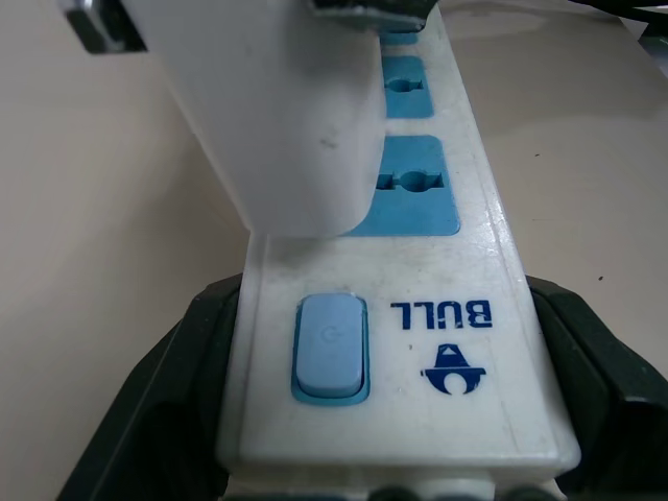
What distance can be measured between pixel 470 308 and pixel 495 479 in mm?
28

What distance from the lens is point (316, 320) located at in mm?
72

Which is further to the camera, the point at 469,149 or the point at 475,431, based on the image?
the point at 469,149

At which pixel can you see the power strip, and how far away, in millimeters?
(437, 313), 74 millimeters

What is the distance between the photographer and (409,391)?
67 millimetres

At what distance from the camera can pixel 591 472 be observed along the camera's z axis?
0.064 m

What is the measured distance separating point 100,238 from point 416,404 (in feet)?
0.345

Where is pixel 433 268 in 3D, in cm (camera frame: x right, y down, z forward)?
(1.9, 0.3, 8.0)

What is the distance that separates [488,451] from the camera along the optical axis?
62mm

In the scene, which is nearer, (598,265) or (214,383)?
(214,383)

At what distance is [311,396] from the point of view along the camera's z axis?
0.067 meters

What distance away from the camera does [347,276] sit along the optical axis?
0.079 metres

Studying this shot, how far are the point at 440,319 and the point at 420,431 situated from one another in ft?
0.064

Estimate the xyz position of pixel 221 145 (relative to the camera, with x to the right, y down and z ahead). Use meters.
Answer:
(-0.016, -0.015, 0.057)

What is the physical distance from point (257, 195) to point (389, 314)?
0.031m

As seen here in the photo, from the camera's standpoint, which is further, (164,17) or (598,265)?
(598,265)

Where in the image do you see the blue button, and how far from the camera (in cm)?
(330,346), 6.9 cm

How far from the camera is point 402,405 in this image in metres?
0.066

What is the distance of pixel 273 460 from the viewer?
0.062 m
